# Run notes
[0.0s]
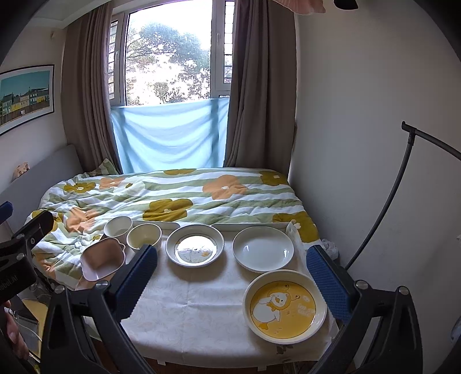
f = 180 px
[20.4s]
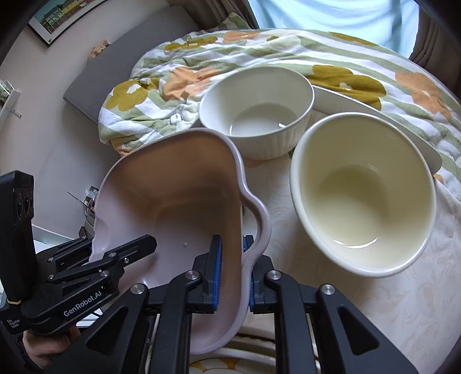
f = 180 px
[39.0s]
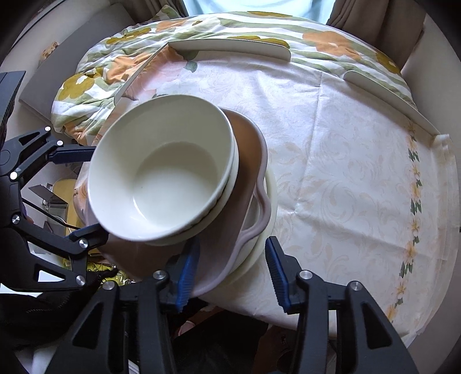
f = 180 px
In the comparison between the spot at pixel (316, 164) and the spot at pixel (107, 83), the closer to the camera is the spot at pixel (316, 164).
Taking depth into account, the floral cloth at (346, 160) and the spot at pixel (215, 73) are 237 mm apart.
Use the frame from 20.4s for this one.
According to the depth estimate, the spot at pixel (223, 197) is 152 mm from the camera.
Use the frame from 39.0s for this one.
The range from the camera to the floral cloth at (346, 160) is 178 mm.
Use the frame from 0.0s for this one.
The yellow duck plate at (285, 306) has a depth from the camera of 319 mm.
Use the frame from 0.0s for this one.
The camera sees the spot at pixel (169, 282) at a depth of 377 mm.
